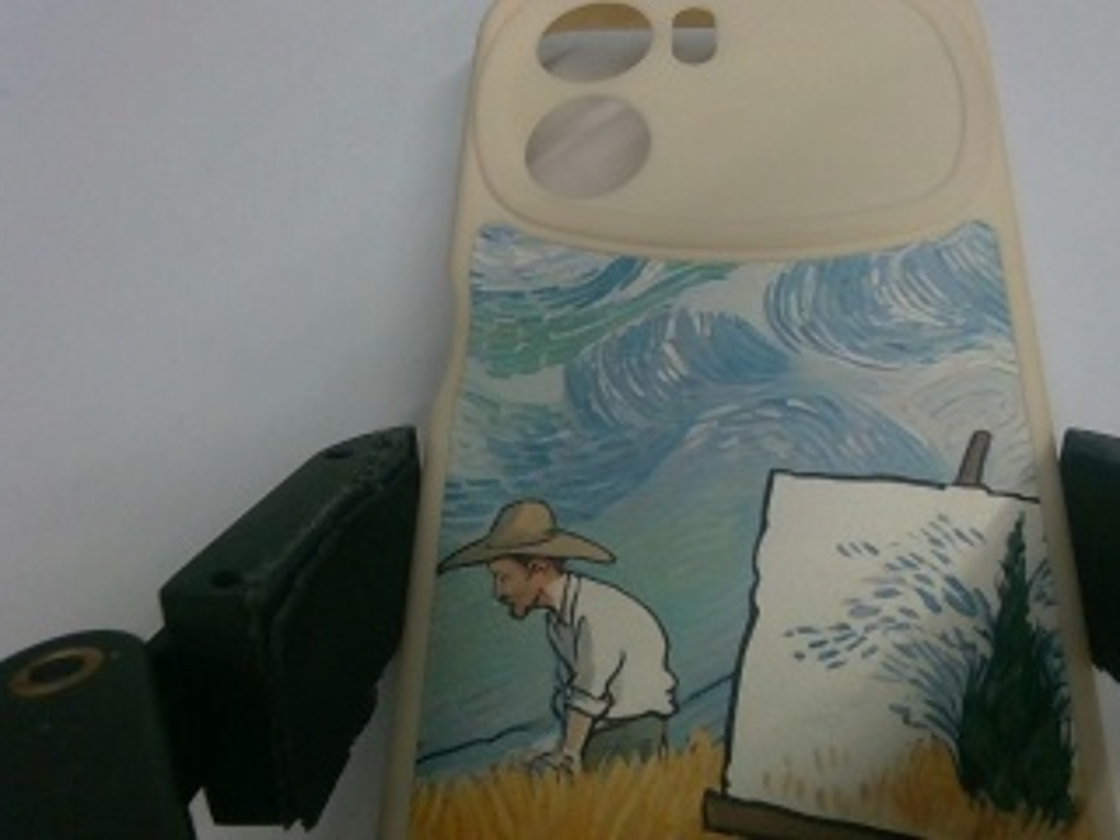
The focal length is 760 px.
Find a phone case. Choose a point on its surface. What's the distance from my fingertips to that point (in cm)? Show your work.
Where the fingertips would meet: at (733, 470), depth ≈ 11.4 cm
Phone case: at (747, 638), depth ≈ 7.9 cm
Ahead = object depth - fingertip depth = 7.9 - 11.4 = -3.5 cm
Right of the fingertips ≈ -0.1 cm
Down from the fingertips ≈ 1.5 cm
Distance = √(ahead² + right² + down²) = √((-3.5)² + (-0.1)² + 1.5²) = 3.8 cm
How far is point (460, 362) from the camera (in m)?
0.091
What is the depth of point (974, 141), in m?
0.100
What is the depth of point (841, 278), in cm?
9.3
